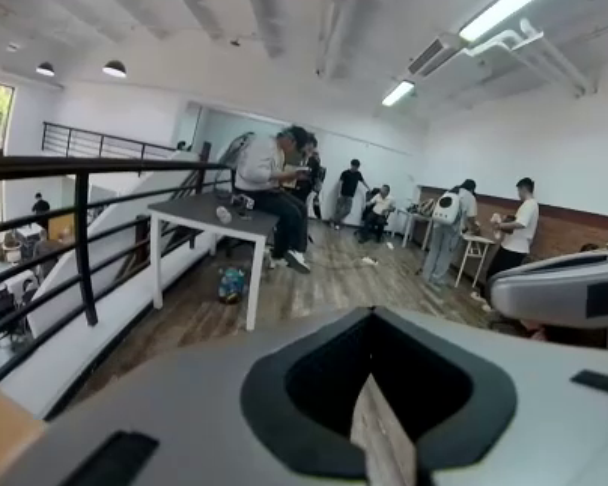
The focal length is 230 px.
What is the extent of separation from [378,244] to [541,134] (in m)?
3.36

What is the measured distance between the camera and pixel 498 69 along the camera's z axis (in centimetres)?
162.9

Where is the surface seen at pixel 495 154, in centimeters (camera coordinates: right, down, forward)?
(269.8, -120.6, 228.1)

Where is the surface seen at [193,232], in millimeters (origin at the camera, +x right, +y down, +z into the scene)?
(-1154, -82, 2383)

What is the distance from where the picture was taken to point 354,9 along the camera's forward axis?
6.328 feet

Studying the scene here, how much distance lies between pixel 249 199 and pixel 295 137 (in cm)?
64.9

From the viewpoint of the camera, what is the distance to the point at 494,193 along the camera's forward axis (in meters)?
2.35

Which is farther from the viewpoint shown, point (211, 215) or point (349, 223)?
point (349, 223)

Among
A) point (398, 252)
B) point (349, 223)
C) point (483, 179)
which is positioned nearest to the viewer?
point (483, 179)

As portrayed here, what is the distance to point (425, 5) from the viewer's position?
4.531 ft

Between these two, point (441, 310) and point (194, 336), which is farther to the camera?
point (441, 310)

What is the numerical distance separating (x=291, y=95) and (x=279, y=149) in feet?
10.58

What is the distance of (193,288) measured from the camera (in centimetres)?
196.8

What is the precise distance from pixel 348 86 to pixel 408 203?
3041 mm

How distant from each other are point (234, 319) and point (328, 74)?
15.209 feet

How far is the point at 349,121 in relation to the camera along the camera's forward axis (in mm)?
4308

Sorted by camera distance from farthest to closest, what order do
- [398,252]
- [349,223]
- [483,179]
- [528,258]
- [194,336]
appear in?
[349,223] > [398,252] > [483,179] > [528,258] > [194,336]

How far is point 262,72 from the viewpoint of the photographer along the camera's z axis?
4.02 meters

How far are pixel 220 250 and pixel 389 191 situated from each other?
3431 mm

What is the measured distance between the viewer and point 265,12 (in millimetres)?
2528

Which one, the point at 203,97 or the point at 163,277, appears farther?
the point at 203,97

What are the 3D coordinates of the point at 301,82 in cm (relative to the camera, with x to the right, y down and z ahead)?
(-21.7, -333.8, 407.8)

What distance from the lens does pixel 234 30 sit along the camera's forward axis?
325.4 cm
